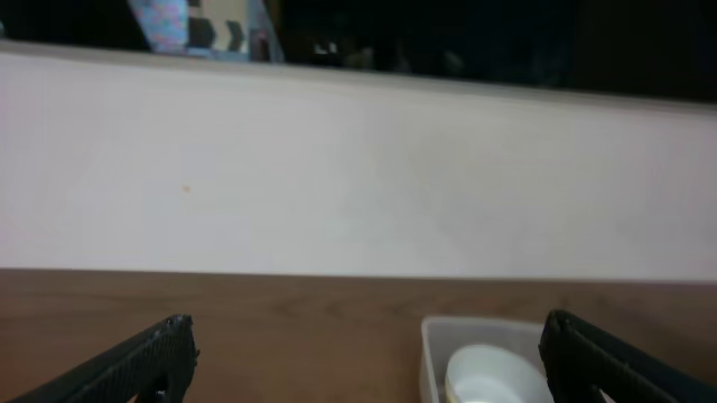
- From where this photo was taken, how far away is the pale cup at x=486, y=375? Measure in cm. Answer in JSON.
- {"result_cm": 45.3}
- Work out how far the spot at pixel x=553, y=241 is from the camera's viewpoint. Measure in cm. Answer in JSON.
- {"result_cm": 72.9}
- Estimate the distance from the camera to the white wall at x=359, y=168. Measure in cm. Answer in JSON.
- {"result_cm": 63.3}
